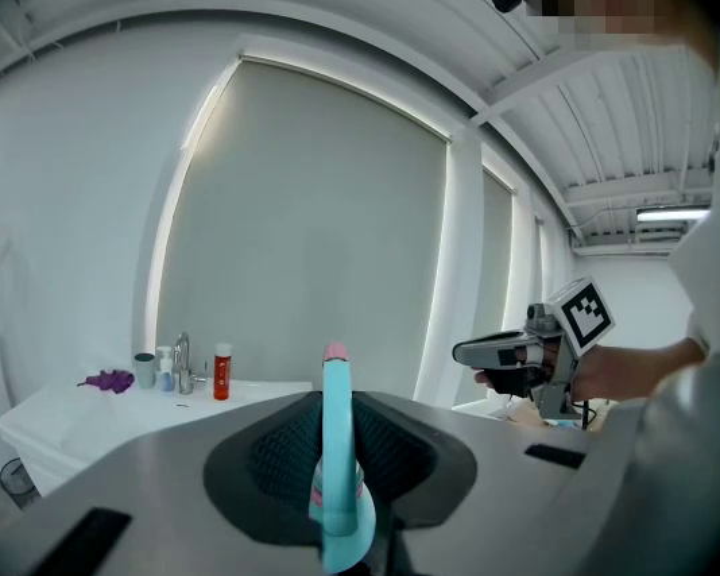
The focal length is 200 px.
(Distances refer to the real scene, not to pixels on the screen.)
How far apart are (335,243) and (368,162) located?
0.542 metres

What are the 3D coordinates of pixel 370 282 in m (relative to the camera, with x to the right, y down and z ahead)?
(0.056, -0.030, 1.109)

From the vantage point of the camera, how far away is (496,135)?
1.428 metres

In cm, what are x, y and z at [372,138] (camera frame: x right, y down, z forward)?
(9.2, -91.8, 109.1)

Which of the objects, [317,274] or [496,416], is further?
[496,416]

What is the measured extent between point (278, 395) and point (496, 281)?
6.178ft

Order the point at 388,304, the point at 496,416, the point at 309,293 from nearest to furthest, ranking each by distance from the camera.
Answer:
1. the point at 309,293
2. the point at 388,304
3. the point at 496,416

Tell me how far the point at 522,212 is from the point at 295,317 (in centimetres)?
233.6

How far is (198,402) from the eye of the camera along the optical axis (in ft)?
1.760

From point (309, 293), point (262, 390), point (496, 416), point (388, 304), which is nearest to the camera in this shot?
point (262, 390)

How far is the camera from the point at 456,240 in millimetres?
1275

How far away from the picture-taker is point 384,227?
1.141 meters

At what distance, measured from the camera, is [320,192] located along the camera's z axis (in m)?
0.967

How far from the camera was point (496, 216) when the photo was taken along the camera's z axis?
5.449ft

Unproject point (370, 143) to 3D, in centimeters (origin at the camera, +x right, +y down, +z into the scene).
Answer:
(7.3, -87.0, 108.4)

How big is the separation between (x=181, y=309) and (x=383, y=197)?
1.192 meters

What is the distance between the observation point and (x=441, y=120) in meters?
1.232

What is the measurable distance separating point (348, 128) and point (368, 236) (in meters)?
0.666

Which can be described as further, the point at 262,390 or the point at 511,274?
the point at 511,274

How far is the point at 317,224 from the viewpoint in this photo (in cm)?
96.8

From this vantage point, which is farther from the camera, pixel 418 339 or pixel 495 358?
pixel 418 339

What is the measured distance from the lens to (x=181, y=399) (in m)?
0.507

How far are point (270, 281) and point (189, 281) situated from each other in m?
0.368
